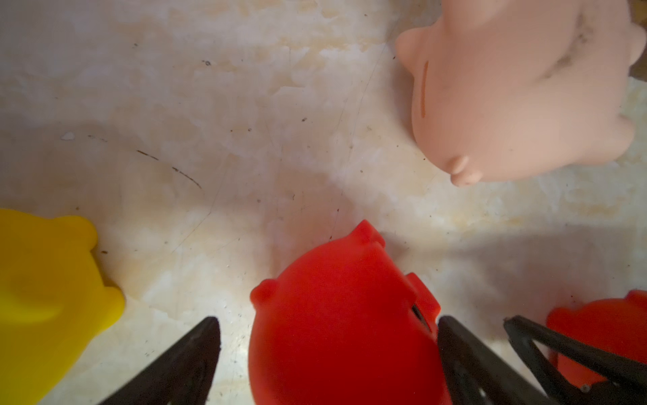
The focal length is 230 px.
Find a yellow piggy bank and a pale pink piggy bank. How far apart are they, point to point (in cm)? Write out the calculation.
Yellow piggy bank: pixel (59, 307), depth ~ 10.3 cm
Pale pink piggy bank: pixel (520, 68), depth ~ 10.4 cm
Offset across the image ~ 23.4 cm
Depth offset = 10.4 - 10.3 = 0.1 cm
Total distance = sqrt(offset across the image**2 + depth offset**2) = sqrt(23.4**2 + 0.1**2) = 23.4 cm
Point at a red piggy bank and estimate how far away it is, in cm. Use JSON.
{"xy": [353, 339], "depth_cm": 8.0}
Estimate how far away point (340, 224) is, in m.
0.182
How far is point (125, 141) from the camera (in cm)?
15.6
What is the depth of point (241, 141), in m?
0.169
